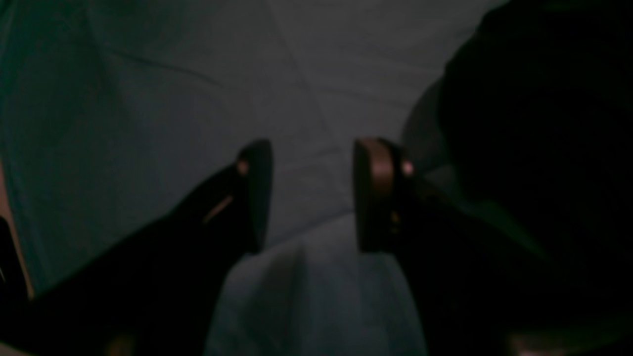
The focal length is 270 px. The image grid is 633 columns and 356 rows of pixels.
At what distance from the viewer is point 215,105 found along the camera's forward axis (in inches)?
7.57

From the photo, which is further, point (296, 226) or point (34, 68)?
point (34, 68)

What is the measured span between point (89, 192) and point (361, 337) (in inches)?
9.62

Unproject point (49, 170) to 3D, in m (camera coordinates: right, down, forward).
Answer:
(-0.244, -0.009, 0.237)

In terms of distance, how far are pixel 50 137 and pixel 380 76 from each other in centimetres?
28.9

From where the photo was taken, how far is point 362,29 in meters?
0.17

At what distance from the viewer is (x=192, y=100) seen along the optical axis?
0.647 ft

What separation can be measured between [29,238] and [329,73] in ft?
1.01

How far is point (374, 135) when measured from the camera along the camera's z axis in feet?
0.54

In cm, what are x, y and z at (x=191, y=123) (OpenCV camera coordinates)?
(-9.6, -4.2, 19.8)

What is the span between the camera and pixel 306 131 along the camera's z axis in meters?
0.17

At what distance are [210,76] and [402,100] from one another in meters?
0.14

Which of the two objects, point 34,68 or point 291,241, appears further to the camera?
point 34,68

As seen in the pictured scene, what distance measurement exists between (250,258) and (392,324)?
100 mm

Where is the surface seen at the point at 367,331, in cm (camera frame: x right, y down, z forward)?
(2.8, 9.3, 16.6)

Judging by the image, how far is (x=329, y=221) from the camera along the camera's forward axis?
0.562 feet

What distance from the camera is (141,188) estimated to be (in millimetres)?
210

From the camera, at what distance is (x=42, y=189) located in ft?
0.78

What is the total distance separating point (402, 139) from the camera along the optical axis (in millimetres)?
159

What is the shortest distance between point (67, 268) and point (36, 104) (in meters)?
0.15

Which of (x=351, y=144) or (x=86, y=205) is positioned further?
(x=86, y=205)
